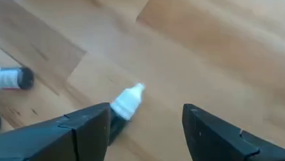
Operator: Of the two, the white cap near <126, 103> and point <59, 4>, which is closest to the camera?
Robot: The white cap near <126, 103> is nearer the lens.
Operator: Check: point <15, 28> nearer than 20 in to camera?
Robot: yes
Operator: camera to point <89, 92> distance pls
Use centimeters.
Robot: About 17.3 cm from the camera.
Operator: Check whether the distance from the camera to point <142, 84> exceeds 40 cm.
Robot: no
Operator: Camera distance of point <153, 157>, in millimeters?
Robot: Around 156 mm.
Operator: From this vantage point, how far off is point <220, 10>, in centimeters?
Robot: Approximately 16.9 cm.
